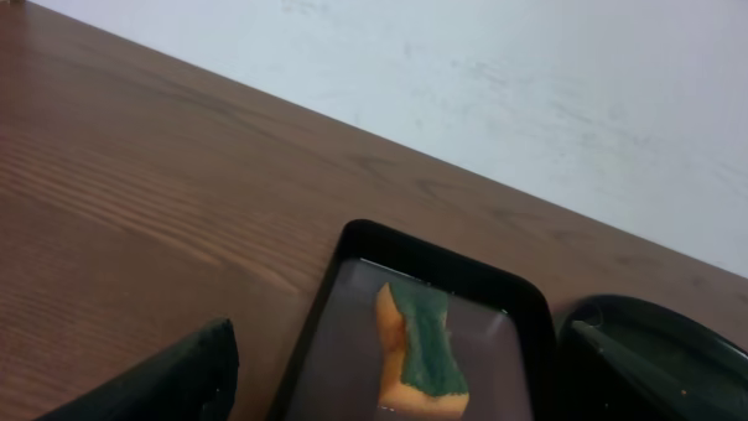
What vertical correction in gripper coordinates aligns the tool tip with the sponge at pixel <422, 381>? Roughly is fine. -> down 14 centimetres
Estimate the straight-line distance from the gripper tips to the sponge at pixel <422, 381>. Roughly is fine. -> approximately 18 centimetres
